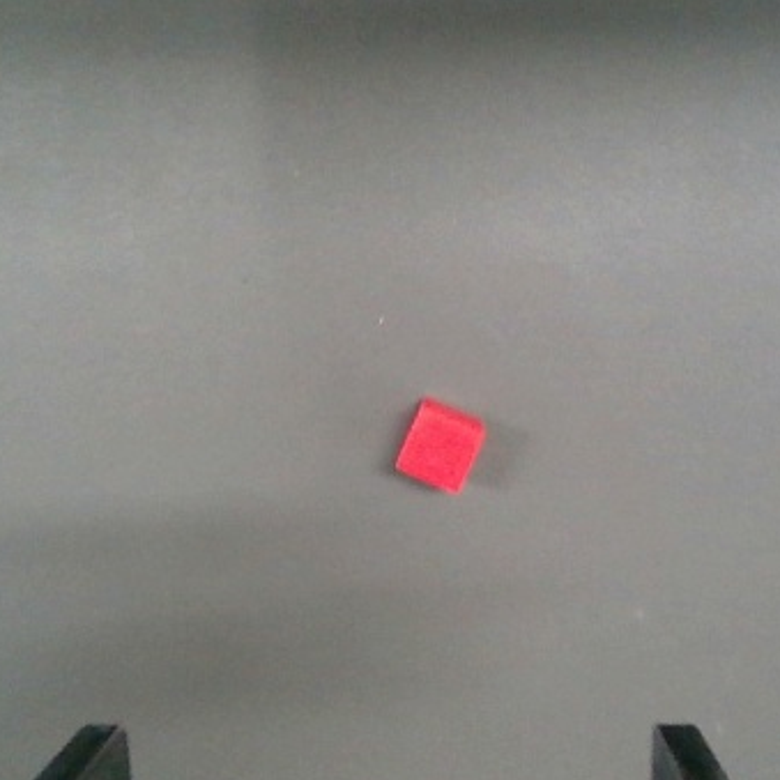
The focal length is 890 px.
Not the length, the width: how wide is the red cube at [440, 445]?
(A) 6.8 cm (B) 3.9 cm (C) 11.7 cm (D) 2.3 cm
(B)
